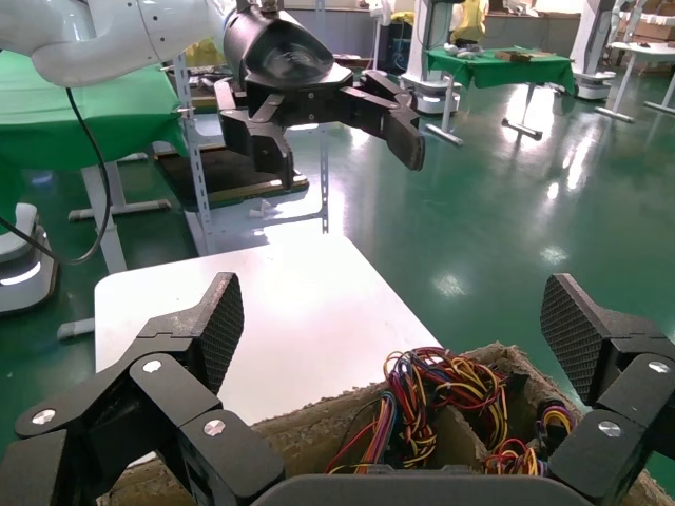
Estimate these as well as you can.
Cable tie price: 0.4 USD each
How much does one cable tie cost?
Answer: One cable tie costs 0.4 USD.
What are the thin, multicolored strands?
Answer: Electrical wires
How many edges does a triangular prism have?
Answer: Nine edges
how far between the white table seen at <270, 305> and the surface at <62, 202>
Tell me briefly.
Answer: It comes to 2.28m.
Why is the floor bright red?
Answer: The floor isn't red; it's green.
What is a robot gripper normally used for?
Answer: It is used to grasp and move objects.
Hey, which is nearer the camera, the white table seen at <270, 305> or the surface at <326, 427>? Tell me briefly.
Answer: That's the surface at <326, 427>.
